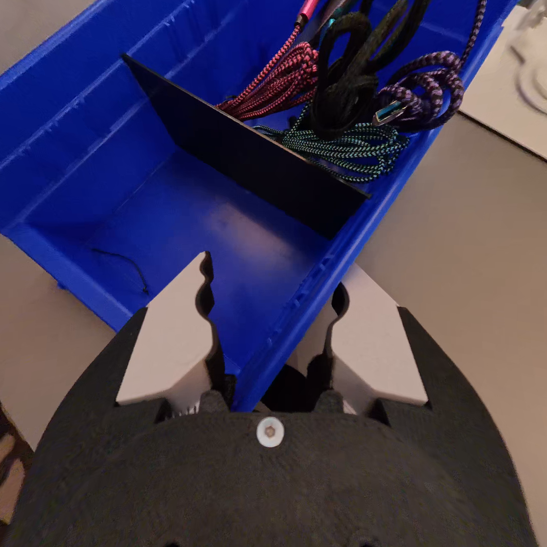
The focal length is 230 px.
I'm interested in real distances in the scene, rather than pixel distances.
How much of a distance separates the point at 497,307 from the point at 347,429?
0.688ft

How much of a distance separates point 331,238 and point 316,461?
16.2 centimetres

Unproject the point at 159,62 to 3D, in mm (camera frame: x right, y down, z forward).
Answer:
(-87, -162, 176)

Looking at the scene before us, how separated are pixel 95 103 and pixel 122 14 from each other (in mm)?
56

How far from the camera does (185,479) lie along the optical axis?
0.141 feet

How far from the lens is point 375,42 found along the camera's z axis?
0.336 ft

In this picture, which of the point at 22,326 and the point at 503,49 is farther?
the point at 503,49

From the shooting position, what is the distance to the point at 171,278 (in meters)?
0.195

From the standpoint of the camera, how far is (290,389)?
17.3 cm

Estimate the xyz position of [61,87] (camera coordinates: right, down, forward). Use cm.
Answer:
(-13.1, -11.6, 14.2)

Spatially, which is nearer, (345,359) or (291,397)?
(345,359)

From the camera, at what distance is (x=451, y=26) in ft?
0.494

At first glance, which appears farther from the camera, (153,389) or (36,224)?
(36,224)

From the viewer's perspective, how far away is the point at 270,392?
0.173 m

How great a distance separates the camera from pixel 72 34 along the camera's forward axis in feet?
0.441

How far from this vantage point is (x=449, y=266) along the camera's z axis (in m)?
0.194

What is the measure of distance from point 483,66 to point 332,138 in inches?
10.10

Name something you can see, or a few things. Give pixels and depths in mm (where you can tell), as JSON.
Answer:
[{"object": "thin black thread", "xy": [134, 263]}, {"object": "black partition", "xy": [246, 153], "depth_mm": 162}]
